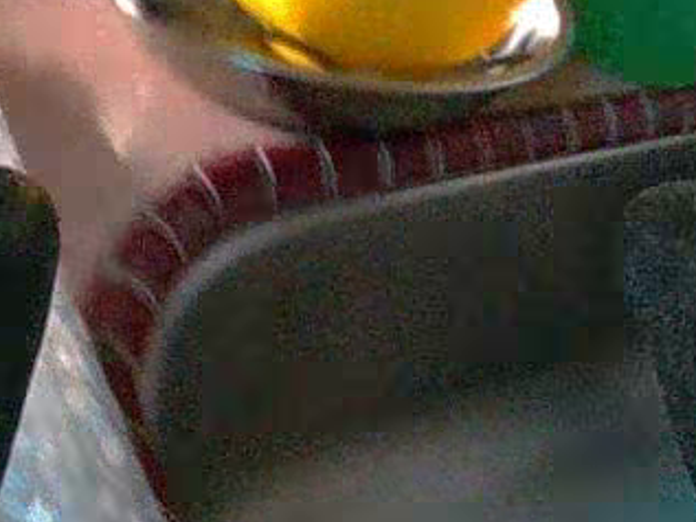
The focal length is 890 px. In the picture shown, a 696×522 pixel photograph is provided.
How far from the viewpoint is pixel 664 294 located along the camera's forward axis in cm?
9.5

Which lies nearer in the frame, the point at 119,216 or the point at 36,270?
the point at 36,270

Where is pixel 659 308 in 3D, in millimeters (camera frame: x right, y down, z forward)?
(32, 5, 96)

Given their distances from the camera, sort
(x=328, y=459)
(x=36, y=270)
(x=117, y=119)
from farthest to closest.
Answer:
(x=328, y=459) > (x=117, y=119) > (x=36, y=270)

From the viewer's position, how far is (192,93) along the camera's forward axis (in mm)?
260

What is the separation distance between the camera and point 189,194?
0.228 m

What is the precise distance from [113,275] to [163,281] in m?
0.015

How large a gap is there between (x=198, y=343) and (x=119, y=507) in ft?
0.338

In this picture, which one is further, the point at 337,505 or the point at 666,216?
the point at 337,505

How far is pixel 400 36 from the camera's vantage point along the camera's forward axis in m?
0.245

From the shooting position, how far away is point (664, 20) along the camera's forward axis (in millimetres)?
312

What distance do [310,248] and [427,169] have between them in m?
0.044

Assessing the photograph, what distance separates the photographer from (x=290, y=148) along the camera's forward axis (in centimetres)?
25.1

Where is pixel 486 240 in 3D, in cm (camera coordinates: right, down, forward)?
(4.5, -0.8, 30.1)

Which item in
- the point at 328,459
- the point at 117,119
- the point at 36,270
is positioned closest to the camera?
the point at 36,270

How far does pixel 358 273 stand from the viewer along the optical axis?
277 mm

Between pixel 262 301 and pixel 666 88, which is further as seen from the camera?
pixel 666 88

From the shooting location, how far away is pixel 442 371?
336mm

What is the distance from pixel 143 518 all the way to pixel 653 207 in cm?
8.4

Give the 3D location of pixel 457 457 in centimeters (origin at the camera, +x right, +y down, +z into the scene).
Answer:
(4.1, 7.5, 35.7)

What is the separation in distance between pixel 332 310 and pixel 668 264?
190 millimetres

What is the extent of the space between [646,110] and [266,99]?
149 mm

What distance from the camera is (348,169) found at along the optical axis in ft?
0.843
